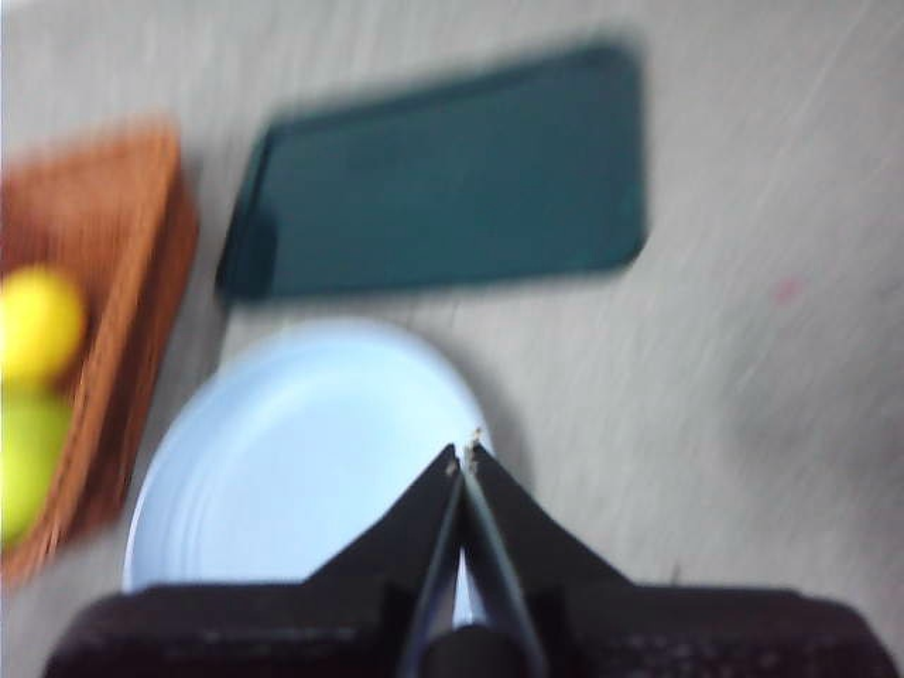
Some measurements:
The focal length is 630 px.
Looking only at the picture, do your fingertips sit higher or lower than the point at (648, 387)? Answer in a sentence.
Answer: In the picture, the fingertips appear lower than the point at (648, 387).
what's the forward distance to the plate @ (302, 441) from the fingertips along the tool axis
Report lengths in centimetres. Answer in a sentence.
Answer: To be level with the plate, the gripper must still advance 20 cm.
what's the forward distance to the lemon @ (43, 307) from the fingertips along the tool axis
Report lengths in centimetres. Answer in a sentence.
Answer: To be level with the lemon @ (43, 307), the gripper must still advance 28 cm.
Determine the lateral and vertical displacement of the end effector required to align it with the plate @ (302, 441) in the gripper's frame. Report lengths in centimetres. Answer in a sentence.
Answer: The in-plane displacement from the gripper axis to the plate @ (302, 441) amounts to 9 cm left and 10 cm down.
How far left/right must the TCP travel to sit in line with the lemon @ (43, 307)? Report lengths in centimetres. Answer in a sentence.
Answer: With respect to the gripper tips, the lateral displacement of the lemon @ (43, 307) is 26 cm left.
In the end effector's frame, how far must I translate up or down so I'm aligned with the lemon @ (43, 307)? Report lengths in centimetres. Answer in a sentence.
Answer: The gripper's vertical error to the lemon @ (43, 307), expressed in its own frame, is 6 cm down.
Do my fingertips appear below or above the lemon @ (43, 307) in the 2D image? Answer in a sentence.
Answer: In the 2D image, the fingertips are below the lemon @ (43, 307).
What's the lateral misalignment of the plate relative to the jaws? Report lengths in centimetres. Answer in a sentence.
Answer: Relative to the jaws, the side-to-side position of the plate is 9 cm left.
